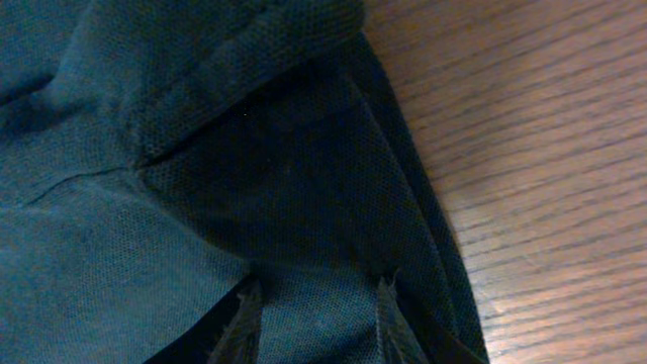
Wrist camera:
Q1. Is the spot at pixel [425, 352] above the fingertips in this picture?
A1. no

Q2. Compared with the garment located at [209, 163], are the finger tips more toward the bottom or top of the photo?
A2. bottom

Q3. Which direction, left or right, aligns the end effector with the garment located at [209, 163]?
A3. left

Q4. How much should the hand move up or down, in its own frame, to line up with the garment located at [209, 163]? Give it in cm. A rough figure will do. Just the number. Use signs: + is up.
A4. 4

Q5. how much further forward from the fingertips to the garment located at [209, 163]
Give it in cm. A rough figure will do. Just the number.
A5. 1

